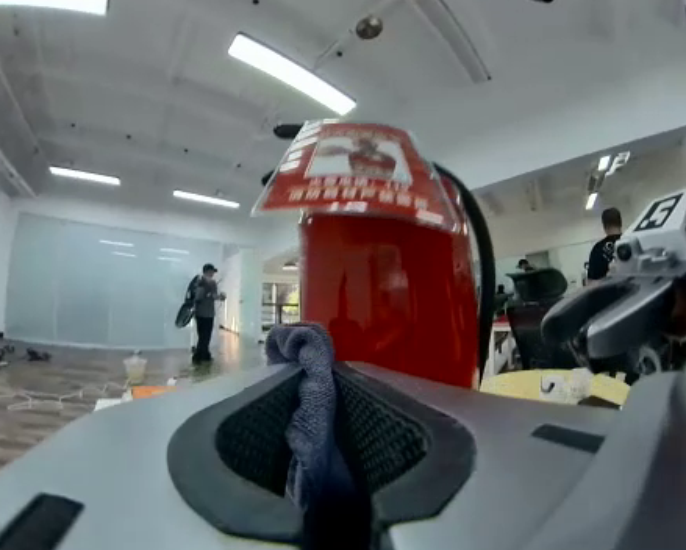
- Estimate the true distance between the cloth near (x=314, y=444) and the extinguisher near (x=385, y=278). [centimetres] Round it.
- I'd say 9 centimetres.
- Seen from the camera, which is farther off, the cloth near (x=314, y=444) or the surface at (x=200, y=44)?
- The surface at (x=200, y=44), I'd say.
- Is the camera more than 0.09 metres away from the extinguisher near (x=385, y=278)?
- Yep
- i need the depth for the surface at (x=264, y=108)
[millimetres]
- Close to 2796 millimetres.
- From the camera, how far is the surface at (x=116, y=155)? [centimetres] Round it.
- Its depth is about 284 centimetres.
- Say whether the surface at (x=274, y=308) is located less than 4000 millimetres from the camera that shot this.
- Nope
